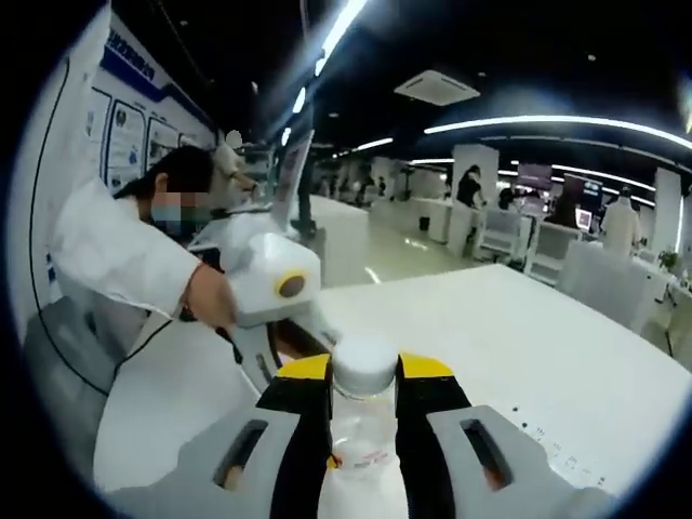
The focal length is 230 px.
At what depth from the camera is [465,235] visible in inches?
129.95

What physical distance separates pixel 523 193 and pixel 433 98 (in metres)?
1.94

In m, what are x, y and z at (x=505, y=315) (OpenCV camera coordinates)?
(0.365, 0.155, 0.469)

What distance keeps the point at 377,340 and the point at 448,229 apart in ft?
12.98

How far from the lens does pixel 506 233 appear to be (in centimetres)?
238.1

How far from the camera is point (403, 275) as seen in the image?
2.68 metres

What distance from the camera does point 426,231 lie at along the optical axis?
474.0 cm

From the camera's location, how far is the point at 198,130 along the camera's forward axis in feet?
9.61

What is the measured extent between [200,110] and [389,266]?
428.7 cm

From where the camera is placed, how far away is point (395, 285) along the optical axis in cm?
62.6

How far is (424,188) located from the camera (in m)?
5.09

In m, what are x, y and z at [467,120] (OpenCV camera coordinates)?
(2.144, -2.605, 3.584)

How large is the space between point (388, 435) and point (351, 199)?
5153 mm

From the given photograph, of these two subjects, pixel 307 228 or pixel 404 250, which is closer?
pixel 307 228

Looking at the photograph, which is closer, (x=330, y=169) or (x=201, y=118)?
(x=201, y=118)

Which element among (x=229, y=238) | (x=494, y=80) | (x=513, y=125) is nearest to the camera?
(x=229, y=238)

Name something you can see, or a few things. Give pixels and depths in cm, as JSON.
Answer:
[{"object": "cap", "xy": [364, 362], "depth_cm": 9.6}, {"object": "bottle", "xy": [362, 449], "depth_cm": 19.0}]

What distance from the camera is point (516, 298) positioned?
54.5 cm
